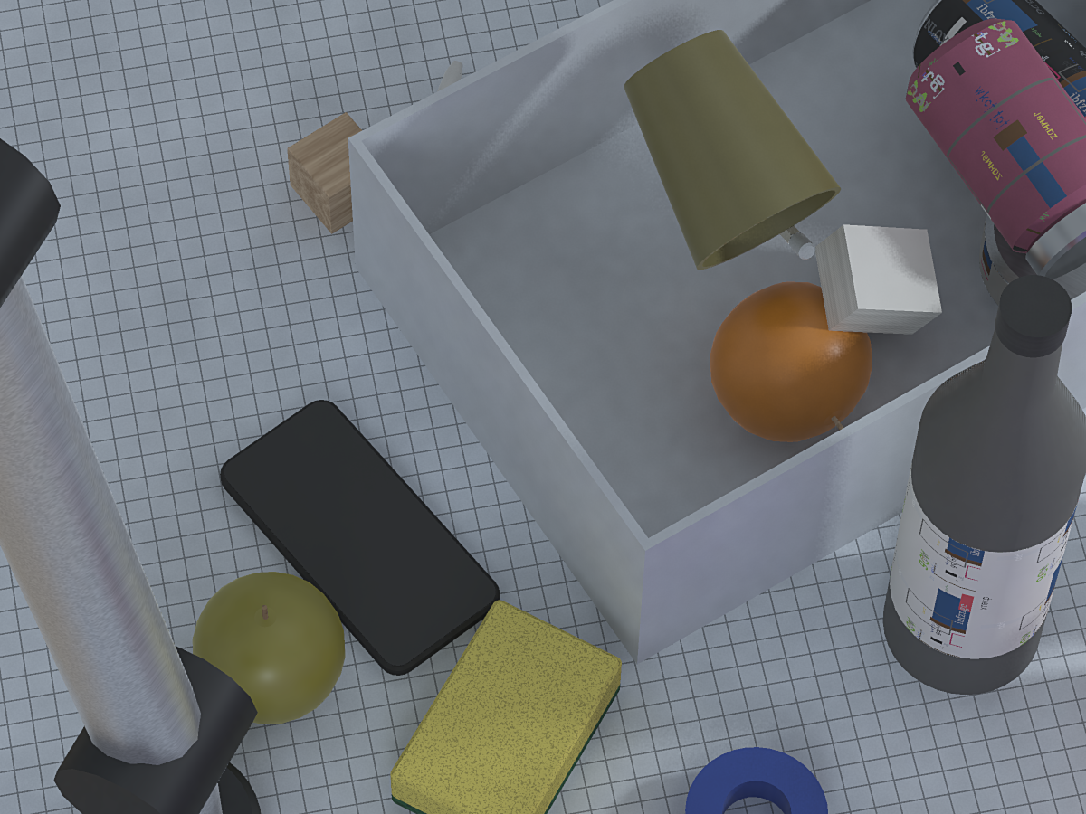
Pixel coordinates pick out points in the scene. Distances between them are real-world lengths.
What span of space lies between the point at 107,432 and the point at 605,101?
30.1 cm

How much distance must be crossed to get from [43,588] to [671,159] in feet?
1.41

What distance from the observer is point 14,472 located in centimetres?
152.6

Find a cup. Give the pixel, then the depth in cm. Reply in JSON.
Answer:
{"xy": [724, 149], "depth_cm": 187.4}

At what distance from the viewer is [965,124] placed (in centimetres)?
189.9

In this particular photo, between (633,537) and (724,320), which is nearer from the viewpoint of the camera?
(633,537)

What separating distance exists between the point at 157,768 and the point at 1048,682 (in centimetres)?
44.9

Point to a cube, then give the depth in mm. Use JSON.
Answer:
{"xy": [325, 171], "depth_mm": 2007}

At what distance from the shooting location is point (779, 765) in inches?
73.71

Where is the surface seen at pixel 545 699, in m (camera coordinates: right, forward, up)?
(0.001, 1.875, -0.136)

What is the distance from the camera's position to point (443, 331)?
1934 millimetres

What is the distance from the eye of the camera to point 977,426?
1728 millimetres

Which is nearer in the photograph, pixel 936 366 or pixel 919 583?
pixel 919 583

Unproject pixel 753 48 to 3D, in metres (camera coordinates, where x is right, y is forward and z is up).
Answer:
(0.108, 2.069, 0.185)

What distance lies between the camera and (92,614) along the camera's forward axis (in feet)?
5.31

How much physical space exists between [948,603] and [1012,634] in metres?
0.04

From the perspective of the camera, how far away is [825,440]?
6.040ft

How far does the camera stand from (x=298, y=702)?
6.108 ft
